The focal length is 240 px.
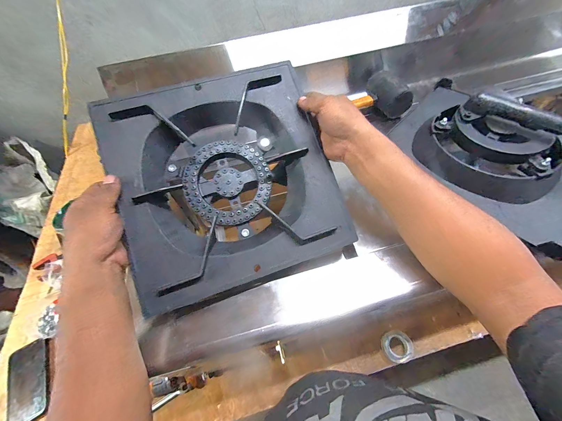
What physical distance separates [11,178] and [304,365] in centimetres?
146.1

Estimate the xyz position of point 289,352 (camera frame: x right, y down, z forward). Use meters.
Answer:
(0.018, 0.316, 0.540)

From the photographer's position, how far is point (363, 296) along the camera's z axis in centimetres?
59.0

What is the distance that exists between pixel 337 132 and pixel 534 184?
0.304 metres

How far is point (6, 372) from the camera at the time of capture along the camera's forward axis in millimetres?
566

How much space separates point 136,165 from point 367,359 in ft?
1.936

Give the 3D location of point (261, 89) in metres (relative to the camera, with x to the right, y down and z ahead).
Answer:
(-0.030, -0.182, 0.363)

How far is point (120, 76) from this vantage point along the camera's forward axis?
0.441 metres

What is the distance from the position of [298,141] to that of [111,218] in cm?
26.3

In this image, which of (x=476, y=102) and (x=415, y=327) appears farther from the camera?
(x=415, y=327)

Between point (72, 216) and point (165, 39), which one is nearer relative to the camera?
point (72, 216)

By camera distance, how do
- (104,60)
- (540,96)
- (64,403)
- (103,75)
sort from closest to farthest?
(64,403) < (103,75) < (540,96) < (104,60)

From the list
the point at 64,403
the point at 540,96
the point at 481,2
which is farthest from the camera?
the point at 540,96

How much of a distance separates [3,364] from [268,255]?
0.742m

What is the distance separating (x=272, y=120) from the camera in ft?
1.217

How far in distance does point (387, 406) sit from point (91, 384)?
0.299 meters

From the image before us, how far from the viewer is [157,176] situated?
0.343 metres

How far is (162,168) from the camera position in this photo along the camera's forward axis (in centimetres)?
35.3

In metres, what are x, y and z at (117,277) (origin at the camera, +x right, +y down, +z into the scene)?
(-0.190, 0.078, 0.281)

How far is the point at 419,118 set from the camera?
0.483 meters

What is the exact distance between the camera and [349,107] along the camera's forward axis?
316mm

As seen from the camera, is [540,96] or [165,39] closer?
[540,96]

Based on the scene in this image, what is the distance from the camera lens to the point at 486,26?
50.1cm
